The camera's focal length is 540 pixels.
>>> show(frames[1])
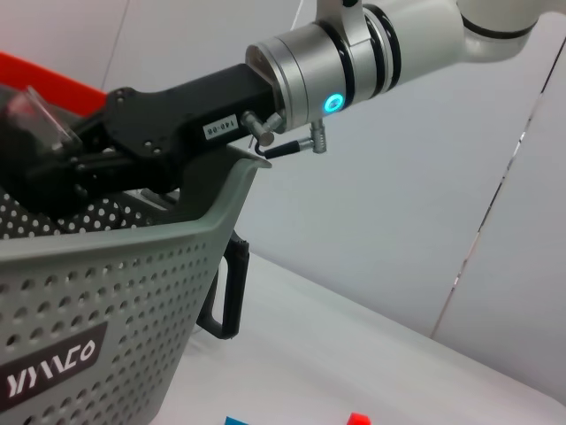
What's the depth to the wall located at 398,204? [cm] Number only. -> 86.9
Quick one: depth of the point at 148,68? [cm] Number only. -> 89.0
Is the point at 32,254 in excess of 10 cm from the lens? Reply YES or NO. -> YES.
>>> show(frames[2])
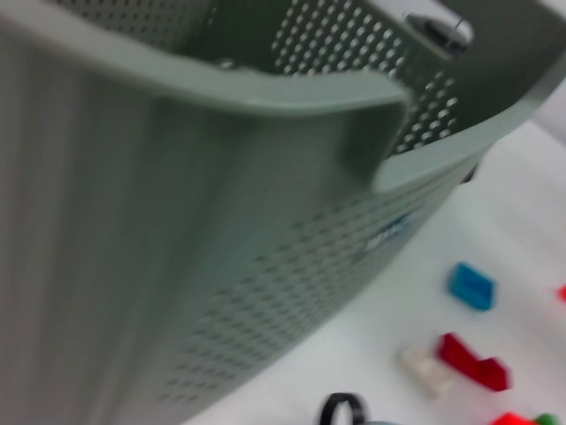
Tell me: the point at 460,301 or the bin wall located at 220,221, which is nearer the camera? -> bin wall located at 220,221
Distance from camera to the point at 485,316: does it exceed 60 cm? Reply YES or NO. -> NO.
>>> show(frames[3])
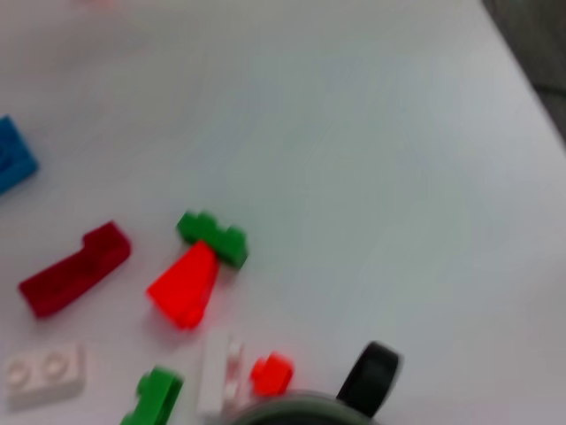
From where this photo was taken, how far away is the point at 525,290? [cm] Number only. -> 22.7
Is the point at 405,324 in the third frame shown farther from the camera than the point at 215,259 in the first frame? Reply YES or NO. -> NO.
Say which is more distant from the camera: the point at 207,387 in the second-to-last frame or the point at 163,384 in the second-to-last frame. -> point at 207,387 in the second-to-last frame
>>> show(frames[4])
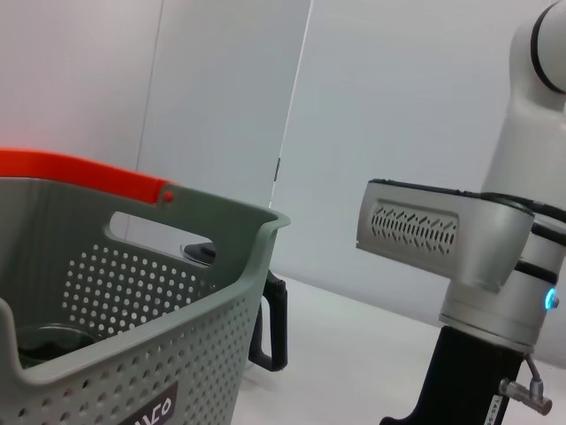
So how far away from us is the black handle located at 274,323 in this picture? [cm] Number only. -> 54.0
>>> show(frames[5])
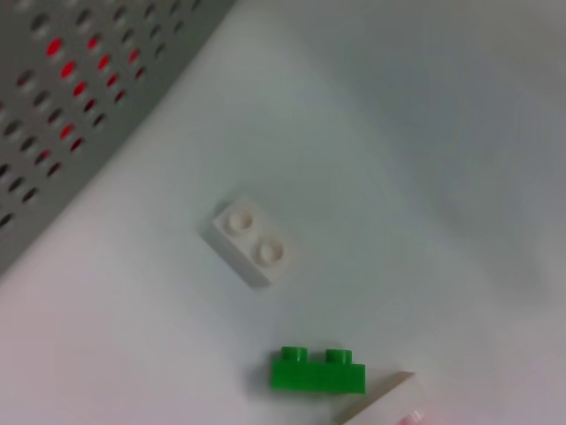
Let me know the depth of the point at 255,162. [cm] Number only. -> 20.9
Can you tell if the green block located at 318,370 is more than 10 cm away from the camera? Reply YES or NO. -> YES.
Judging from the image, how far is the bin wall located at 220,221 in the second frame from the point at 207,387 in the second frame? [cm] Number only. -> 12.1
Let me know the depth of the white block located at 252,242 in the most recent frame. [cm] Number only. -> 19.4
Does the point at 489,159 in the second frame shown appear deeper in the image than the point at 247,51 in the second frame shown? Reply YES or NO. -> YES.
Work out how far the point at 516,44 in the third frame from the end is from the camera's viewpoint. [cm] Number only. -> 138.5
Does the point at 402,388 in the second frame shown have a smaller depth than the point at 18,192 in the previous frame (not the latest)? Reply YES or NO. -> YES.
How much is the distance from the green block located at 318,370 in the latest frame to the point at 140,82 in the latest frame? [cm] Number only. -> 11.3
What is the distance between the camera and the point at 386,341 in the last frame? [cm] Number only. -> 19.6
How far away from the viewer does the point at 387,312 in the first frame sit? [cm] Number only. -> 88.8
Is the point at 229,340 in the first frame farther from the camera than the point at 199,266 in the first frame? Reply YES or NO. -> YES.
